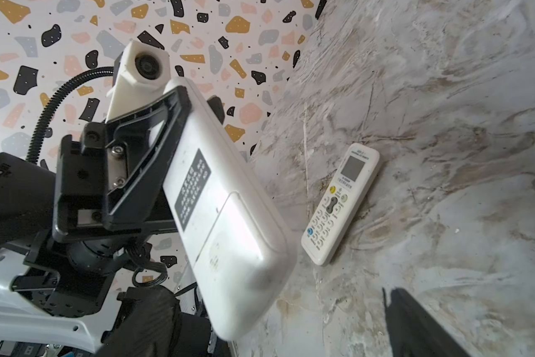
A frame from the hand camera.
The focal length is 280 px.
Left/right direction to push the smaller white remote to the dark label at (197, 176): left.
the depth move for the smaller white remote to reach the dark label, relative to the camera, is closer
